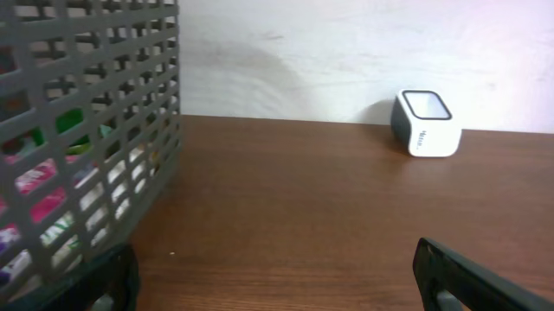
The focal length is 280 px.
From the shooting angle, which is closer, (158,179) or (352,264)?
(352,264)

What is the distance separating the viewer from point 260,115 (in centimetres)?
63.2

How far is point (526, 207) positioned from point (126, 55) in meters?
0.527

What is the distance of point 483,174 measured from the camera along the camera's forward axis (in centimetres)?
45.8

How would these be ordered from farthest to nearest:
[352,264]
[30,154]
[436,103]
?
[436,103] > [352,264] > [30,154]

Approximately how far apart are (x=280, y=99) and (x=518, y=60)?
1.553 ft

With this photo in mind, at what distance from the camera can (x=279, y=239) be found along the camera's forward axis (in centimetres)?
32.3

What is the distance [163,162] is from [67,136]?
0.192m

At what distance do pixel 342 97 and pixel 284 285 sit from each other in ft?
1.422

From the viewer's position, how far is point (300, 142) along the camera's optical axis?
1.745 ft

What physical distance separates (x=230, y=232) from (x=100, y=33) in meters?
0.232

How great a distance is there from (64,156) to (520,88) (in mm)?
757

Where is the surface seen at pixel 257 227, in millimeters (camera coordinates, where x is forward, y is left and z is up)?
(338, 25, -86)

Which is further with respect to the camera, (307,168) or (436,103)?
(436,103)

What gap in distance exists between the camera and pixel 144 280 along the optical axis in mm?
271

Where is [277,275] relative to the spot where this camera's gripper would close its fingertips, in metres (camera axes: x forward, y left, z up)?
(0.187, 0.000, -0.086)

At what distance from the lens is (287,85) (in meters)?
0.594

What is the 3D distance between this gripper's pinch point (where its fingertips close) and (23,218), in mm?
154

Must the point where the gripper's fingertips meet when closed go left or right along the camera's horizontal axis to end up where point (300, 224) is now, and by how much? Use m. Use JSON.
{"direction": "right", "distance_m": 0.029}

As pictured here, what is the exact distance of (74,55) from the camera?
18.1 cm

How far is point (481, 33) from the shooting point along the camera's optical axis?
1.714 ft

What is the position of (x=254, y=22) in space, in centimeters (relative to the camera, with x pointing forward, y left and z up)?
(53.8, 4.6, 25.7)

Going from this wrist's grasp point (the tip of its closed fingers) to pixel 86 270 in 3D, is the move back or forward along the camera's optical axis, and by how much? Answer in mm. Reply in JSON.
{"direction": "back", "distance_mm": 23}

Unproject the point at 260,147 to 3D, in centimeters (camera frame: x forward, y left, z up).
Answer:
(51.0, 3.2, 1.6)

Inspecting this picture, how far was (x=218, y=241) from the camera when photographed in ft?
1.041

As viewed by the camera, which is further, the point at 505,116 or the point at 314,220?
the point at 505,116

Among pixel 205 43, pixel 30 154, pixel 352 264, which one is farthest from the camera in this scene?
pixel 205 43
